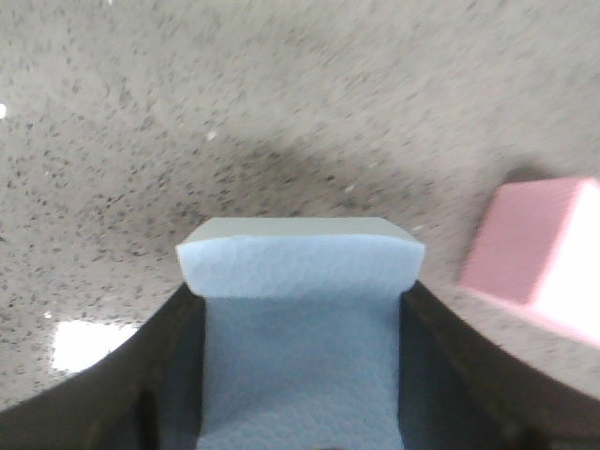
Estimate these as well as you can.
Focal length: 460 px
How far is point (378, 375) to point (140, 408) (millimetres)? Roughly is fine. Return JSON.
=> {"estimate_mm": 57}
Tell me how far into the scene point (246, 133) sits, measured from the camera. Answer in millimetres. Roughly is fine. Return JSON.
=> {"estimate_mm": 229}
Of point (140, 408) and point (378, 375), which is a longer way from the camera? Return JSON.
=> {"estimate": "point (378, 375)"}
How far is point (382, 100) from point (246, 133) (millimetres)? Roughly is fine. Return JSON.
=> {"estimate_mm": 74}
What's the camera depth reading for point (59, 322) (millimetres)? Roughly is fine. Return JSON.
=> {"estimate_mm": 213}
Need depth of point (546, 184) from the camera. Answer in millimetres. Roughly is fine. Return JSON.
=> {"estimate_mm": 214}
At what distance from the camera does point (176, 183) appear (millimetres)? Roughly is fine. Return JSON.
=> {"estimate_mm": 223}
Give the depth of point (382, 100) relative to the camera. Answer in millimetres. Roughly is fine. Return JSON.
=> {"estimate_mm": 242}
